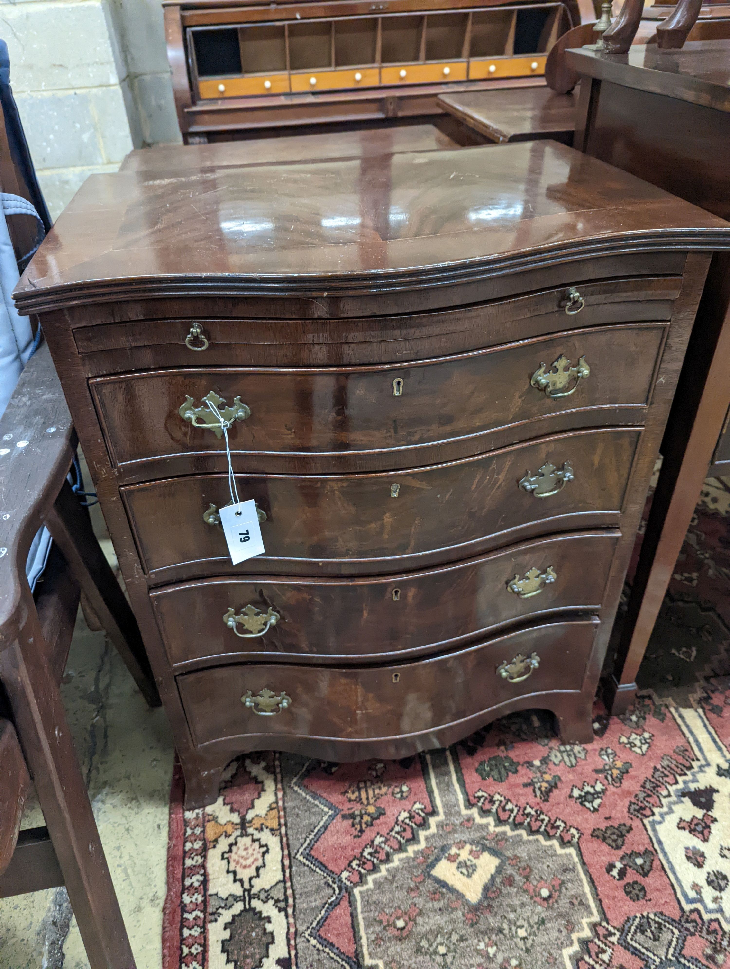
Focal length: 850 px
I need the width of the white auction tag. Tell me briefly.

Approximately 3.4 cm.

How far is the white auction tag from me, looking through this camera? Answer in a sentence.

That's 77.8 cm.

What's the physical length of the white auction tag? Answer in a sentence.

I'd guess 5.2 cm.

